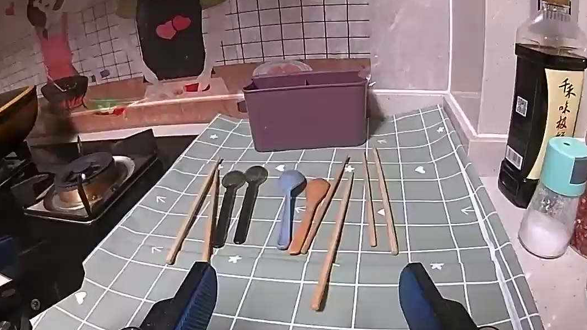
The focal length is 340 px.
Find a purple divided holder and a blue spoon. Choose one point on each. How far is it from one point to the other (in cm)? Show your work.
Purple divided holder: pixel (298, 110), depth ≈ 51.2 cm
Blue spoon: pixel (292, 180), depth ≈ 45.2 cm
Difference across the image ≈ 10.6 cm
Depth difference = 51.2 - 45.2 = 6.0 cm
Distance = √(difference across the image² + depth difference²) = √(10.6² + 6.0²) = 12.2 cm
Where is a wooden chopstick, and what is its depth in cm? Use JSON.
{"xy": [344, 200], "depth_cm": 41.0}
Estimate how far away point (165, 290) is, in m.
0.304
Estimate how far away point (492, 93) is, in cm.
39.1
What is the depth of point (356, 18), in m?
0.552
